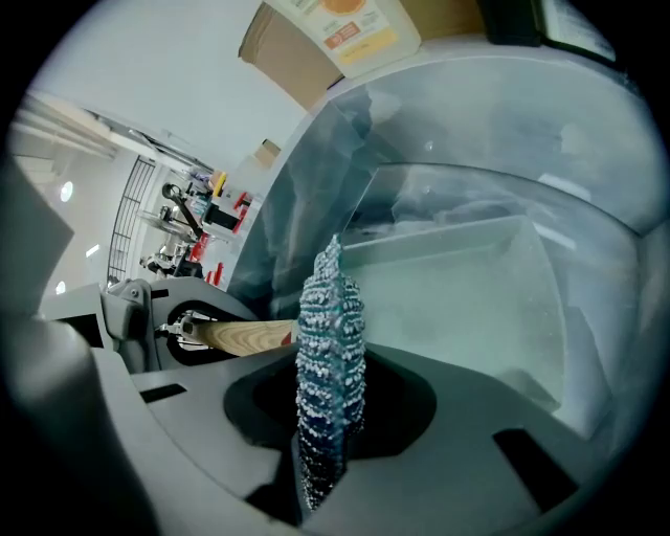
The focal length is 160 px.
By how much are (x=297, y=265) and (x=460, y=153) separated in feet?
0.83

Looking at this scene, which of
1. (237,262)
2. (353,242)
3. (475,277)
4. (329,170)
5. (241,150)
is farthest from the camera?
(241,150)

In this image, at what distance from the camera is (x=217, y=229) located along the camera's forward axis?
85.7cm

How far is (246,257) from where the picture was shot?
16.3cm

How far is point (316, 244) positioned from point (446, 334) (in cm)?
18.9

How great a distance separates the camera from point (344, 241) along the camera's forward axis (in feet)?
0.78

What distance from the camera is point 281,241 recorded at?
0.18 meters

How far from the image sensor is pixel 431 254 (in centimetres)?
15.4

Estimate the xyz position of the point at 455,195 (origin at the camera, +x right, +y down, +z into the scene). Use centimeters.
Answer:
(14.3, -8.4, 15.3)

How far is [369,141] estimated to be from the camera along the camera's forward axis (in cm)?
19.7

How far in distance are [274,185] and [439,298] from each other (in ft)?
0.67

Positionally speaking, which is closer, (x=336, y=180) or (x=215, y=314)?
(x=215, y=314)

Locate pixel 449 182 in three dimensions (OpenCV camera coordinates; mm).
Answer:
(144, -105, 161)

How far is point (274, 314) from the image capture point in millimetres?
216

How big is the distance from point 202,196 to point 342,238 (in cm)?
514.0

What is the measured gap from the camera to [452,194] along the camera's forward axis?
155 millimetres

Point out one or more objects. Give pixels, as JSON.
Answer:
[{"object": "sparkly scrubber", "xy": [330, 356]}]

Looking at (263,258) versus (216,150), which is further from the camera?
(216,150)
